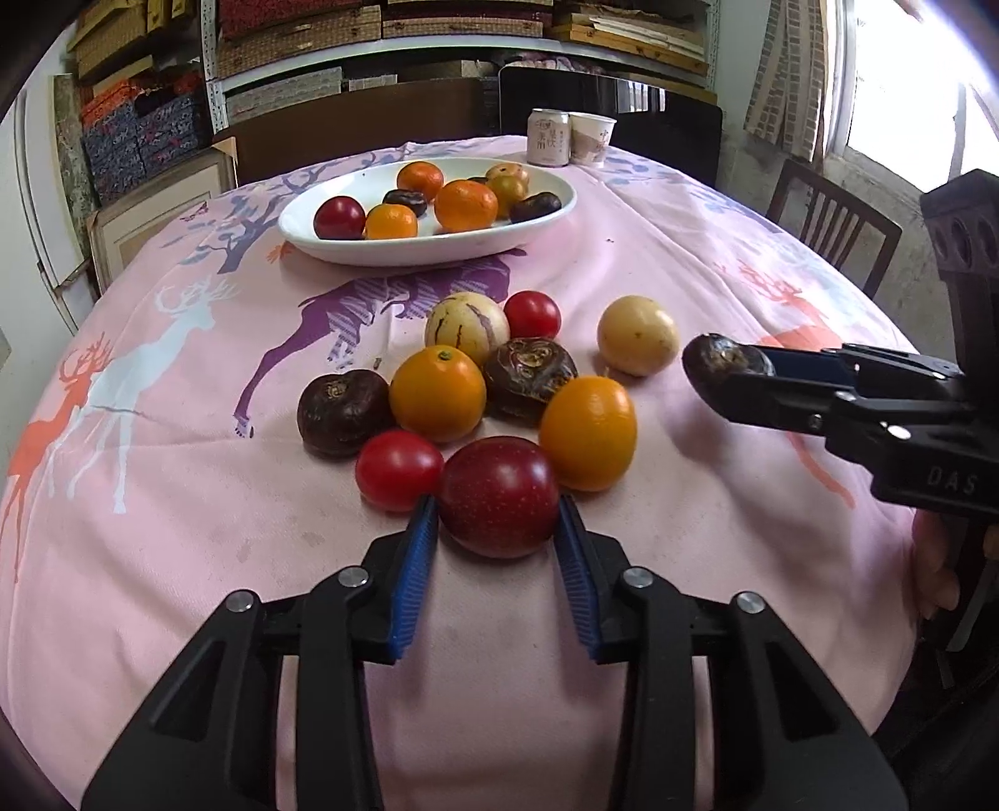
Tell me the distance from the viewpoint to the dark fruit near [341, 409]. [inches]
It's about 5.5 inches away.

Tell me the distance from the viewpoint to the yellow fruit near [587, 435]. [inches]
It's about 4.8 inches away.

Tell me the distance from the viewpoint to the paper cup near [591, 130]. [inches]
It's about 17.3 inches away.

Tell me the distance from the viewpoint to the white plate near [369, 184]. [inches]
It's about 13.6 inches away.

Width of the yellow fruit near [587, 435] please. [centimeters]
About 3.4 centimeters.

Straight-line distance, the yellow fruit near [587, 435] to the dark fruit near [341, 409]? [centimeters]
Estimated: 9.0 centimeters.

